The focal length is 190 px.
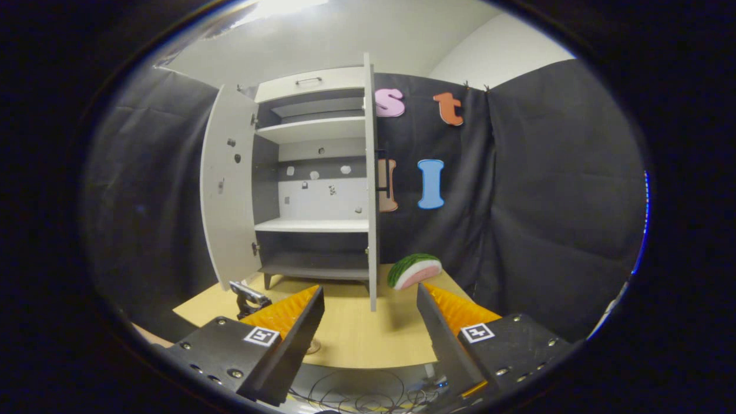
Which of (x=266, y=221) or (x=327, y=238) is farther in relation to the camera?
(x=327, y=238)

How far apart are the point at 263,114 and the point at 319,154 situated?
0.359 meters

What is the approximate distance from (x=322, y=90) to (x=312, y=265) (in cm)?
86.4

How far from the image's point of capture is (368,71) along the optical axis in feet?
1.195

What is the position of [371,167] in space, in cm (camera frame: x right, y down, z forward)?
(0.7, -9.5, 38.6)

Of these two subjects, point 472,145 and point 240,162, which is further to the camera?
point 472,145

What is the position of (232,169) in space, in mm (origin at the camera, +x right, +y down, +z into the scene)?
(-455, -146, 502)

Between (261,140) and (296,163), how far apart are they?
232 mm

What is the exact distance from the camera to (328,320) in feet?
1.820

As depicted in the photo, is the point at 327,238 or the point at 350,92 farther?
the point at 327,238

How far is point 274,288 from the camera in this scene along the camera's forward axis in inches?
29.44

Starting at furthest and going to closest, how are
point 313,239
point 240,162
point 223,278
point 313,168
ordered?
point 313,239 > point 313,168 > point 240,162 > point 223,278

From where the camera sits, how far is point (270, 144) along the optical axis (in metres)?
0.759

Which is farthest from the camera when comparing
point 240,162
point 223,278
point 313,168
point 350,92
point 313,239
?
point 313,239

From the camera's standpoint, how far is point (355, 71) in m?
0.595

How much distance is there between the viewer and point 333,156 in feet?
2.841

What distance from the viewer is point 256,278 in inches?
32.24

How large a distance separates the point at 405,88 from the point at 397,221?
932 mm

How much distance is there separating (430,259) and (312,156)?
807 millimetres

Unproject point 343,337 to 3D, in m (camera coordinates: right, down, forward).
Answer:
(-0.080, 0.478, 0.466)

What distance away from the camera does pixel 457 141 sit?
0.978 m

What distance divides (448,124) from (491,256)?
97.9 centimetres

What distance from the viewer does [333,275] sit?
740 mm
